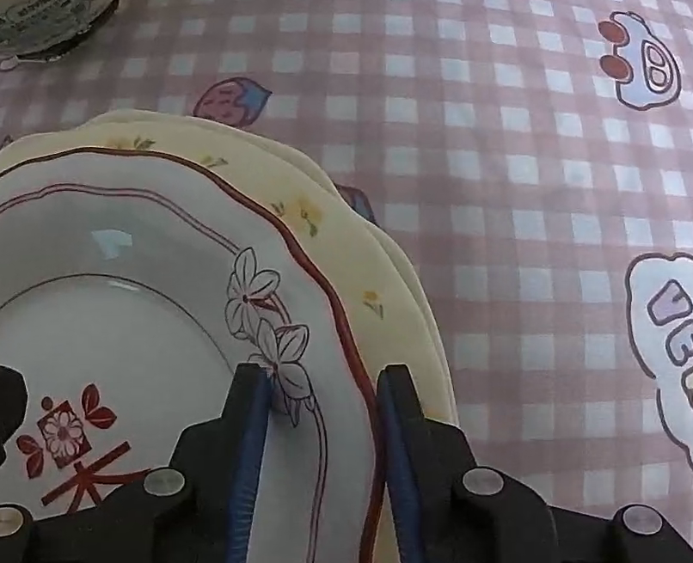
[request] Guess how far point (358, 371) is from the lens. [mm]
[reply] 118
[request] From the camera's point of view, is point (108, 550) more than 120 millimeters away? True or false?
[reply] False
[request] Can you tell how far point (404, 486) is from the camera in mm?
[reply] 85
